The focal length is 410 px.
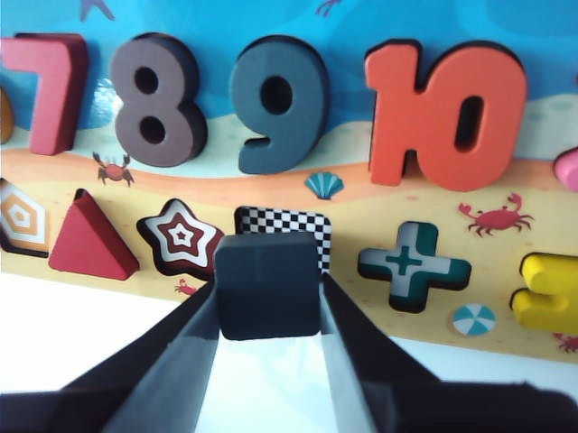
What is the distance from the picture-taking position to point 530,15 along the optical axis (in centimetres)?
9.9

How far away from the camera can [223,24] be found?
116mm

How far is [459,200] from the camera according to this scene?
12.1 centimetres

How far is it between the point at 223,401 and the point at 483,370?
102 mm

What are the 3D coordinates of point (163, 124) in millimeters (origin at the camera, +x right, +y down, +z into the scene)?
(-42, -29, 133)

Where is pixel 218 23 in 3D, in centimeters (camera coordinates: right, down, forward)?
(-2.1, -5.4, 11.6)

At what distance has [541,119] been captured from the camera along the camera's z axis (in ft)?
0.35

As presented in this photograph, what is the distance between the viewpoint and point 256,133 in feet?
0.39

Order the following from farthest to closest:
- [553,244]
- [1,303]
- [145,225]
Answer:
[1,303], [145,225], [553,244]

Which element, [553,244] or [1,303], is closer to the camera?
[553,244]

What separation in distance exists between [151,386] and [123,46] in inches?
3.69

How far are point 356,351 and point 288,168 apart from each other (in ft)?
0.20

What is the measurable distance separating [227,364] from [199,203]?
0.233 feet

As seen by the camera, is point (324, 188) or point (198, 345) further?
point (324, 188)

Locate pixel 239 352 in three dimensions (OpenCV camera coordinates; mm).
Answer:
(-22, 56, 167)

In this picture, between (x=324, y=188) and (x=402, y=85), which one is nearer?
(x=402, y=85)

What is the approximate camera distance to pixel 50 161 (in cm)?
15.0

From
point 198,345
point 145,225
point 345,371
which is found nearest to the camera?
point 345,371

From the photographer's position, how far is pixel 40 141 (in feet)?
0.45

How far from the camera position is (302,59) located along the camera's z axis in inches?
4.26

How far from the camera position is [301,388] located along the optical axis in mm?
164

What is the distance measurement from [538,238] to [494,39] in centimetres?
5.8

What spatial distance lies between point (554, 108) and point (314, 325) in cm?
8.8
